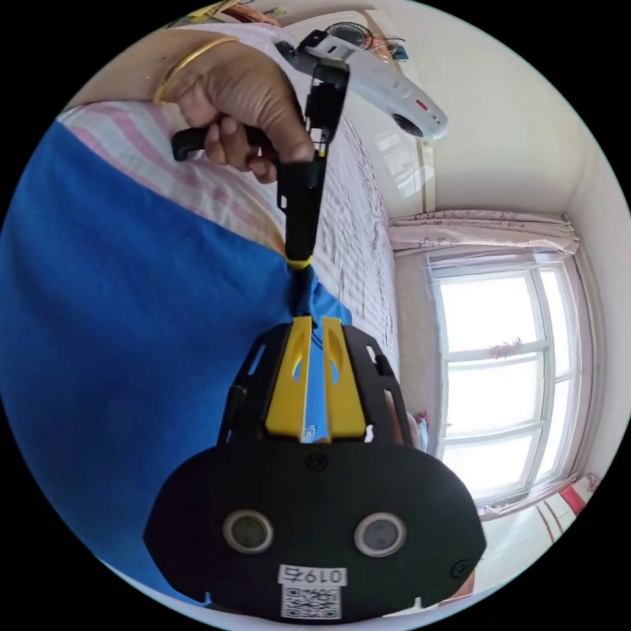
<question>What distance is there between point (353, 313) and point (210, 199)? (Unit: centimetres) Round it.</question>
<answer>Just about 46 cm.</answer>
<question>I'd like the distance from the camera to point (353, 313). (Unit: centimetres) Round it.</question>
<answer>It's 54 cm away.</answer>
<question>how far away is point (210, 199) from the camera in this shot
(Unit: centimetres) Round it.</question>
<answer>Depth: 15 cm.</answer>
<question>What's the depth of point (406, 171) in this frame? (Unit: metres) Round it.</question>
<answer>1.30 m, roughly.</answer>
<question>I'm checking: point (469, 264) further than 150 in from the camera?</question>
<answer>No.</answer>
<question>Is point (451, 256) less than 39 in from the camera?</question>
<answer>No.</answer>
